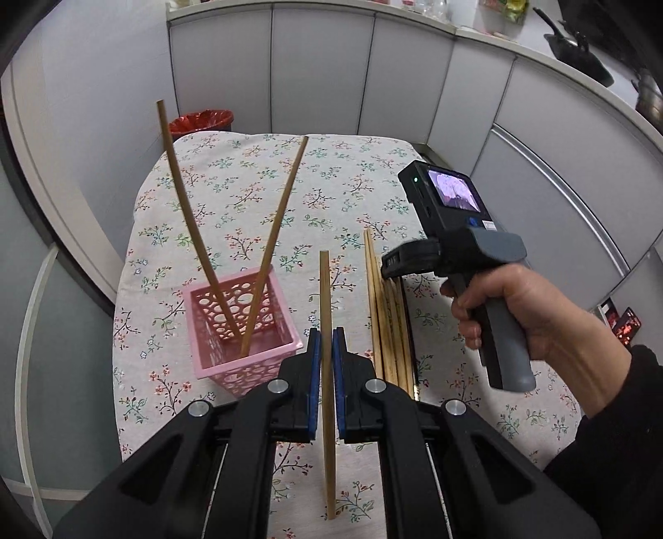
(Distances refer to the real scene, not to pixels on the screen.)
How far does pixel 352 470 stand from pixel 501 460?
0.195 metres

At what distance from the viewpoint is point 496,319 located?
0.161 metres

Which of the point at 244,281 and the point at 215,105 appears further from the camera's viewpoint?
the point at 215,105

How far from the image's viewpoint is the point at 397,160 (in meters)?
0.515

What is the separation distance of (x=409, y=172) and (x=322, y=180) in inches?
9.77

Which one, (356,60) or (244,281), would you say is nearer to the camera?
(244,281)

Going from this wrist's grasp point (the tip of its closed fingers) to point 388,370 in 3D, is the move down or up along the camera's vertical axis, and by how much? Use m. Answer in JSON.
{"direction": "down", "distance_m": 0.066}

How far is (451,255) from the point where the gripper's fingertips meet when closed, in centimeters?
11.2

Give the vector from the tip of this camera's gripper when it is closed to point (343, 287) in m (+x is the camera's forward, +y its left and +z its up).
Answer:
(0.182, -0.020, 0.018)

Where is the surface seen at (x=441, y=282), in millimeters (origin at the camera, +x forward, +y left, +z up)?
(327, -157, -12)

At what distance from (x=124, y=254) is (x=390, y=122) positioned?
117.3cm

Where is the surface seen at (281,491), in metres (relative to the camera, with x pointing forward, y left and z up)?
(0.166, 0.041, -0.197)

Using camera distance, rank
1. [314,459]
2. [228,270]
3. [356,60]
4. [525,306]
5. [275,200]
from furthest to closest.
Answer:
[356,60] → [275,200] → [228,270] → [314,459] → [525,306]

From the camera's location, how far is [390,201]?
0.421 m

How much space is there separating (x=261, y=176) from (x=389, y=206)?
236 millimetres

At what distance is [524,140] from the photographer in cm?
57.7

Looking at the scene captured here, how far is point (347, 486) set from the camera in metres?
0.175

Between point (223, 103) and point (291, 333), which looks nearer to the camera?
point (291, 333)

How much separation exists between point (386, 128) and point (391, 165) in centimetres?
73.8

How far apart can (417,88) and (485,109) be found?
34.5 centimetres

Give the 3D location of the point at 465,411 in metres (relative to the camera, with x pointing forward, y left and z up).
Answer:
(0.062, -0.043, -0.043)

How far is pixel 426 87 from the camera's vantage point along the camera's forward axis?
0.879 meters

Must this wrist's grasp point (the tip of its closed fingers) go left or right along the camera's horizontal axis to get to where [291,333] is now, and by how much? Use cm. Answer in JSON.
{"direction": "left", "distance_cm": 2.4}

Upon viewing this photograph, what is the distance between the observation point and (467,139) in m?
0.857

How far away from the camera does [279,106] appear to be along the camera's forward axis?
34.44 inches

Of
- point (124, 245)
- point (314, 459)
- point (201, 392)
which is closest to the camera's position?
point (314, 459)

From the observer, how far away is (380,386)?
79 millimetres
